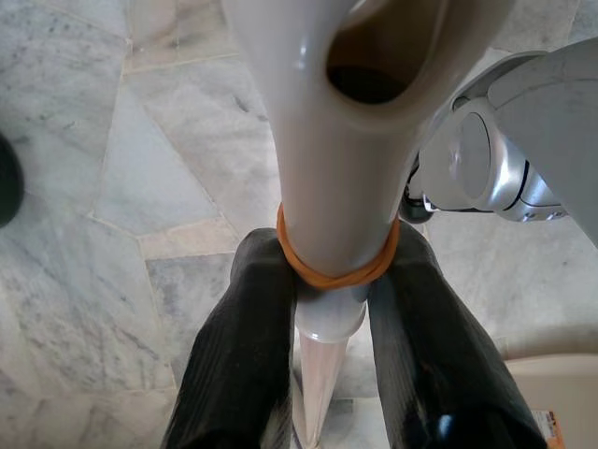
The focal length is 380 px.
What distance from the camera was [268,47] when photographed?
6.4 centimetres

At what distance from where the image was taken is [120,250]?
74.0cm

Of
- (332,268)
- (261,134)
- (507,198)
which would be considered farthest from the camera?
(261,134)

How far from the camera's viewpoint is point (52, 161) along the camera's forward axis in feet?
2.29

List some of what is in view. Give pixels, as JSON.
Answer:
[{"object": "orange rubber band", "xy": [328, 280]}, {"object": "white handle", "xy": [337, 188]}]

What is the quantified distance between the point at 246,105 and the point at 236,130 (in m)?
0.04

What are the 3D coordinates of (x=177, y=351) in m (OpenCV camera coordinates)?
(-0.263, 0.273, 0.797)

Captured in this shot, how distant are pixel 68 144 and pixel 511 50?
744 millimetres

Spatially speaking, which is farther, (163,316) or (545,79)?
(163,316)

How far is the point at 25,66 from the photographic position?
65.0cm

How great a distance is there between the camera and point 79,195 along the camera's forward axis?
0.71m

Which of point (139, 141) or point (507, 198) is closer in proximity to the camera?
point (507, 198)

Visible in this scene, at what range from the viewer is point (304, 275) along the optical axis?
73 mm

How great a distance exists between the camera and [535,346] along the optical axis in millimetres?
705

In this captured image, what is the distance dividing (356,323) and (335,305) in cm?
2.3

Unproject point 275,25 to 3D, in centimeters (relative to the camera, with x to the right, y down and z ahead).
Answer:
(-0.4, -3.1, 6.1)

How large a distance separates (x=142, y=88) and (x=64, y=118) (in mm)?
161

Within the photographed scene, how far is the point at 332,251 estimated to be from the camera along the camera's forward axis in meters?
0.07
